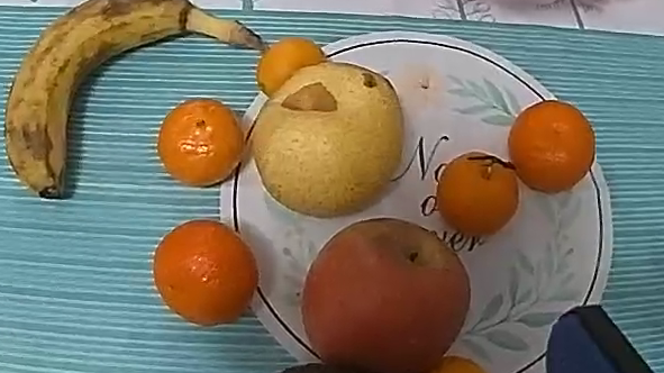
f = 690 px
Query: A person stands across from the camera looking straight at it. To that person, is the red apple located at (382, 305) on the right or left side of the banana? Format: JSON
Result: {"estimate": "left"}
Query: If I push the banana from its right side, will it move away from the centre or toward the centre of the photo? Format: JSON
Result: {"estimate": "away from the centre"}
